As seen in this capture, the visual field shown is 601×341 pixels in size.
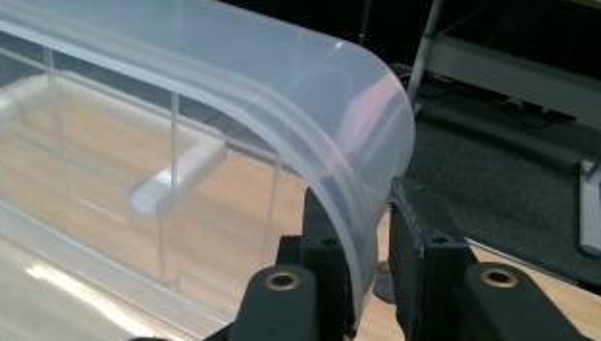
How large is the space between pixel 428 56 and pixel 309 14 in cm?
67.5

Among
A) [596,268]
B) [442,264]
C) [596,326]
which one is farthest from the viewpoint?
[596,268]

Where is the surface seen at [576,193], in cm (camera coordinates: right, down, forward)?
(103.2, 8.6, 148.1)

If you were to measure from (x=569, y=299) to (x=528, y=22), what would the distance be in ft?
4.942

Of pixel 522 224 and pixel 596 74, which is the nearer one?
pixel 522 224

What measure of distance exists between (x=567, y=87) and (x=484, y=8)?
0.450m

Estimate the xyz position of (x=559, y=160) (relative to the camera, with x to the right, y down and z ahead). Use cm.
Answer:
(105.2, -4.0, 162.1)

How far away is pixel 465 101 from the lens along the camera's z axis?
6.222ft

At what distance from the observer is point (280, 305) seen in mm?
61

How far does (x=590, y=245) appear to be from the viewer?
1257mm

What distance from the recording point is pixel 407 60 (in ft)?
6.605

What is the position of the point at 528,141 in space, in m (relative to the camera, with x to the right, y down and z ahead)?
(0.965, -0.123, 1.701)

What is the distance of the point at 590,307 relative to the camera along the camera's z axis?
14.89 inches

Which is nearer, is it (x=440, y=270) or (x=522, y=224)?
(x=440, y=270)

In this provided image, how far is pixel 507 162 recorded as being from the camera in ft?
5.202

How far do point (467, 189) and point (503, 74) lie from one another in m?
0.435

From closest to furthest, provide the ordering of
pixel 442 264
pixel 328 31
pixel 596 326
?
pixel 442 264, pixel 596 326, pixel 328 31

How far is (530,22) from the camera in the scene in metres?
1.561

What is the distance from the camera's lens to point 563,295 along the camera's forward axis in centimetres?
38.7

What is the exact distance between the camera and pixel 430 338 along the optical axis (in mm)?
75

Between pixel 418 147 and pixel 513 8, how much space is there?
639mm

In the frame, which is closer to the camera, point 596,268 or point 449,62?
point 596,268
